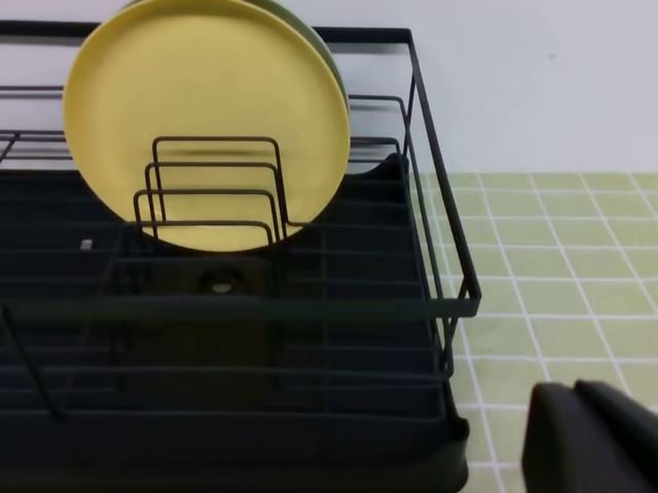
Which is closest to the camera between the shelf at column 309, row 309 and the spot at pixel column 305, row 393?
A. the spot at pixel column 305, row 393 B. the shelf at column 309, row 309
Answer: B
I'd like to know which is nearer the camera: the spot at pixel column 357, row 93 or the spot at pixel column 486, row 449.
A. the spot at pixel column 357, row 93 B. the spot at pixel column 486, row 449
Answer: B
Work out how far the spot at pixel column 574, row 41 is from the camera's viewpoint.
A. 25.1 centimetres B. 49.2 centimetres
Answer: B
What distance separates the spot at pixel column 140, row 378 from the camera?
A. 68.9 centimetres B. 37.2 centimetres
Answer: B
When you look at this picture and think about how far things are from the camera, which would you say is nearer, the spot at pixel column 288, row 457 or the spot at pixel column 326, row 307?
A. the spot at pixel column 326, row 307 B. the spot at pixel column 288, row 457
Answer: A
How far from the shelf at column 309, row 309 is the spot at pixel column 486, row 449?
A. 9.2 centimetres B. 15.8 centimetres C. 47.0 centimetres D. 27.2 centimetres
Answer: B
